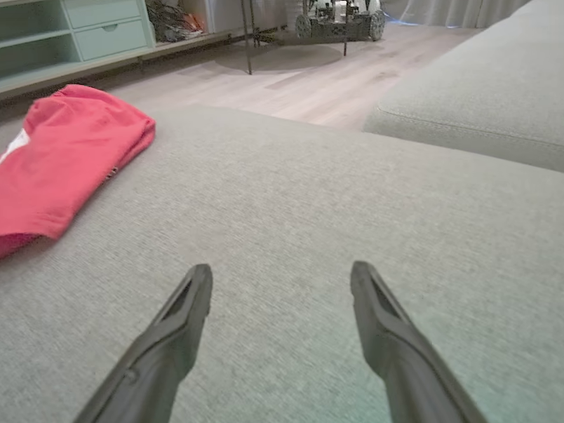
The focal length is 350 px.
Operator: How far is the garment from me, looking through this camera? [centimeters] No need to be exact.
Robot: 27 centimetres.
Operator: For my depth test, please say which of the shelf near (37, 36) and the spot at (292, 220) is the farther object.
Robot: The shelf near (37, 36).
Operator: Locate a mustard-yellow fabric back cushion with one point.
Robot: Mustard-yellow fabric back cushion not visible.
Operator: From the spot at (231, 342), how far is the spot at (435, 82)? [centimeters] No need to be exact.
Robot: 54 centimetres.
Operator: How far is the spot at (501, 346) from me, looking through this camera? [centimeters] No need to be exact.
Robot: 13 centimetres.
